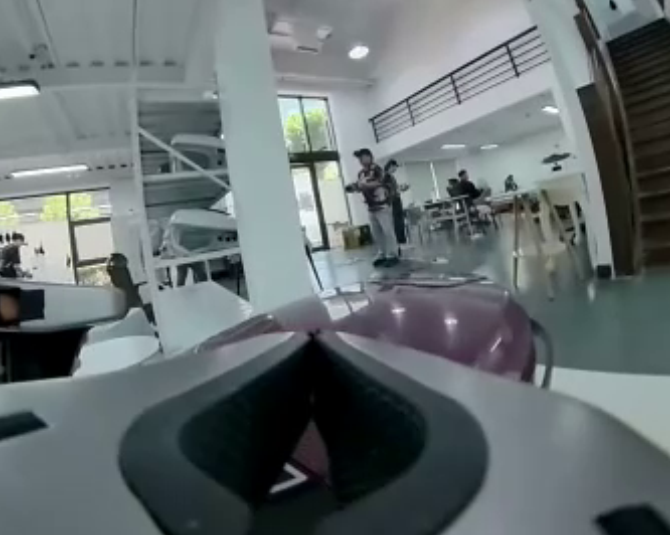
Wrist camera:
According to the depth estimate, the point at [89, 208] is 4.70 meters from the camera.
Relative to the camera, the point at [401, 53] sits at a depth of 6.62 meters.
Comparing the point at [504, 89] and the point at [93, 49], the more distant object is the point at [504, 89].
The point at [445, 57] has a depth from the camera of 5.81 meters.
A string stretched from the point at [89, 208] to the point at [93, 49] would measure 3.97 meters.
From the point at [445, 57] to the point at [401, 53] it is 1.41 meters.
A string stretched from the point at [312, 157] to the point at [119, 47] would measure 5.83 meters.
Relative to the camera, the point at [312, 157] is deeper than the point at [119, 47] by 5.59 meters.
